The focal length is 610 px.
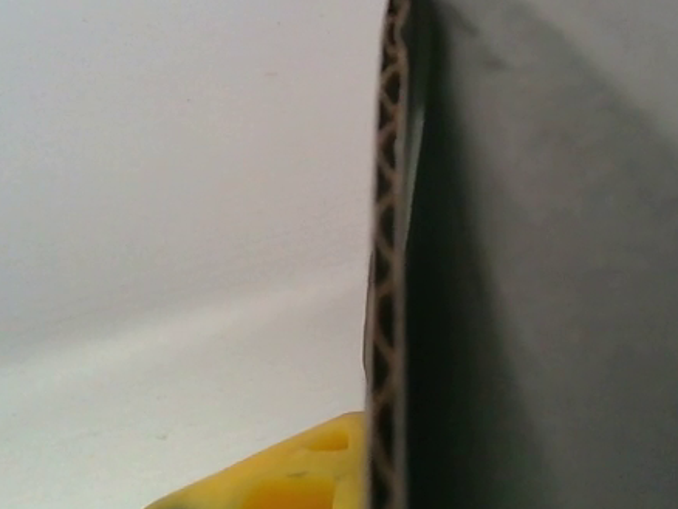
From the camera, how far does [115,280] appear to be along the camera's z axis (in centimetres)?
22.0

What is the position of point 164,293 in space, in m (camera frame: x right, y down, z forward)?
(-0.061, 0.013, 0.221)

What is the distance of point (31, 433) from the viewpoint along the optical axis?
20.6cm

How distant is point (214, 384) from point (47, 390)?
0.053 metres

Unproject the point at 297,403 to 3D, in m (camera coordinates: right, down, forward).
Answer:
(-0.014, 0.052, 0.219)

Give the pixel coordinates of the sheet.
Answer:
(640,282)

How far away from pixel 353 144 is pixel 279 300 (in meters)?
0.070

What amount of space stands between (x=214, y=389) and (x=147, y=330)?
3.1 cm

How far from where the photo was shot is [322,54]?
0.826 feet

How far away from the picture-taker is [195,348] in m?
0.219

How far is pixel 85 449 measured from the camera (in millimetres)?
207

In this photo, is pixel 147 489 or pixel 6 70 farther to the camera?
pixel 6 70

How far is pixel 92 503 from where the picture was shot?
203 mm

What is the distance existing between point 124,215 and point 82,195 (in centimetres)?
1.6

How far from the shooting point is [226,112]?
0.240 m

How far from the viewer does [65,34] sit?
0.239 m
